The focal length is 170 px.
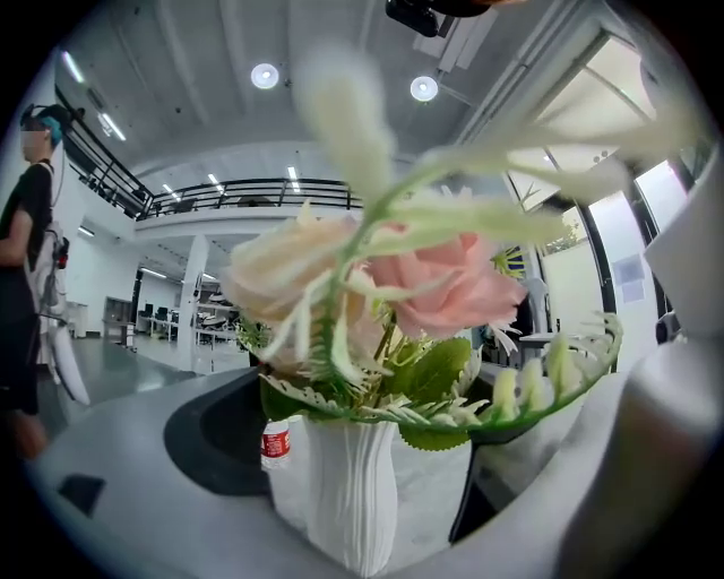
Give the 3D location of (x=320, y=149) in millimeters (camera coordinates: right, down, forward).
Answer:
(-1096, -3545, 3704)

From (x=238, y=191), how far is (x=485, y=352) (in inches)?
243.03

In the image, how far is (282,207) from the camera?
2.774 m

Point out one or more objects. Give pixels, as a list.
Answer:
- white ribbed vase (351,498)

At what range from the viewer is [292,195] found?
3.142 m

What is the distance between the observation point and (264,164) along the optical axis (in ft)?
13.023

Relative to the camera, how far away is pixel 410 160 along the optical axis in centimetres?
393.2

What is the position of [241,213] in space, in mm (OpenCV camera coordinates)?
(-2243, -1341, 2638)

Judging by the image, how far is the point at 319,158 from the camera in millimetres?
3982

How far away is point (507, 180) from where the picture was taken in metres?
2.536

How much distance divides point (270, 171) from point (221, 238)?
9.707ft

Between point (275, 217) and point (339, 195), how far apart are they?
1432 mm

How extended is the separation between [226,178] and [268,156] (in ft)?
6.235

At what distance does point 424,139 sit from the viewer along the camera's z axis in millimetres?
3918

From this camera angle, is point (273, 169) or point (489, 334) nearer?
point (489, 334)

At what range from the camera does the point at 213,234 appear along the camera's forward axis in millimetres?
2597

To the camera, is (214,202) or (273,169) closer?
(214,202)
